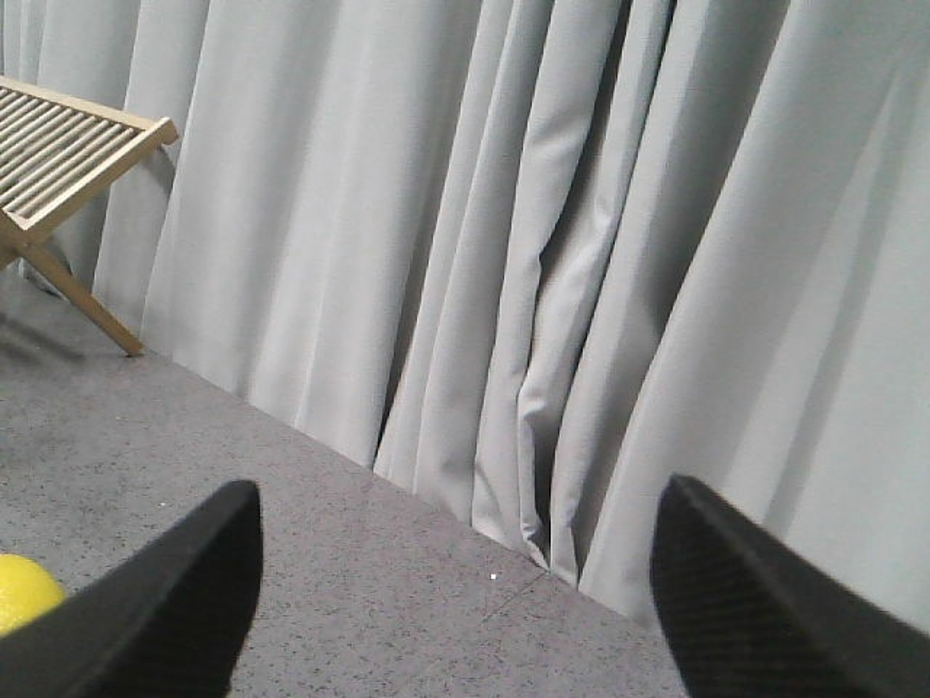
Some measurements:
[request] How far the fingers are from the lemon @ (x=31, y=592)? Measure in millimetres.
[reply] 301
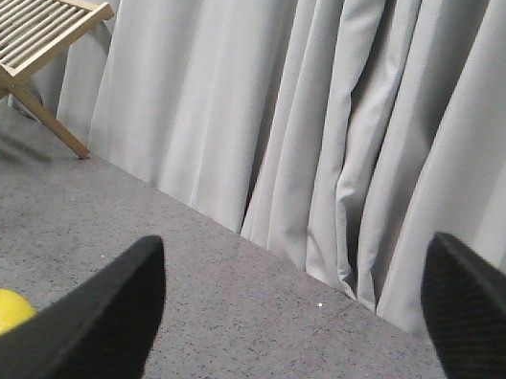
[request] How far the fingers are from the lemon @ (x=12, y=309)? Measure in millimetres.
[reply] 304
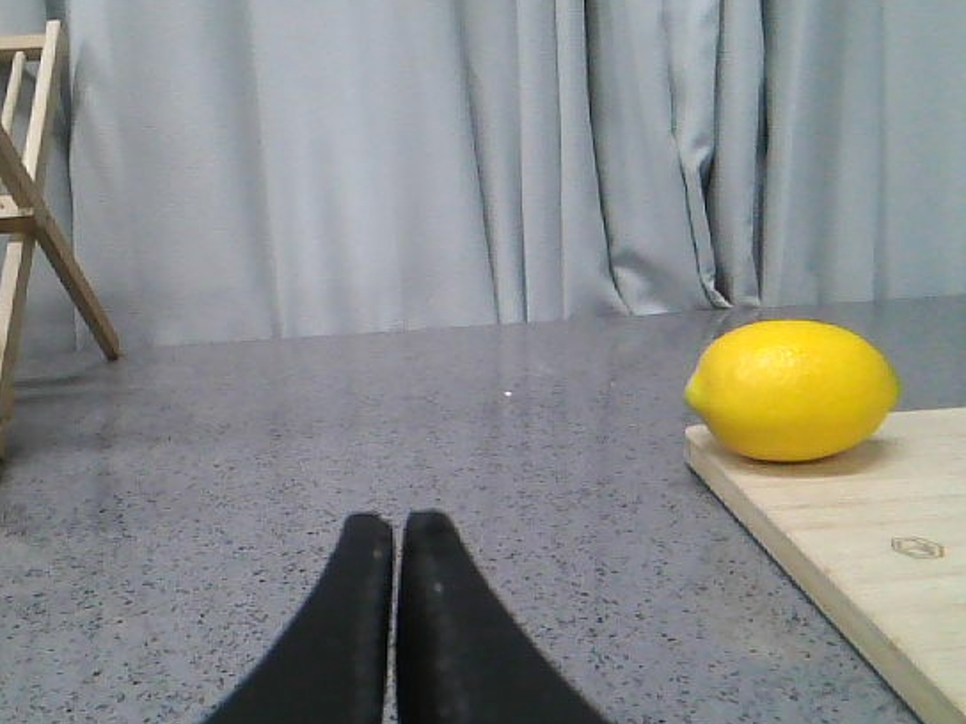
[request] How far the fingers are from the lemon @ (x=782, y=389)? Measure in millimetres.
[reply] 304
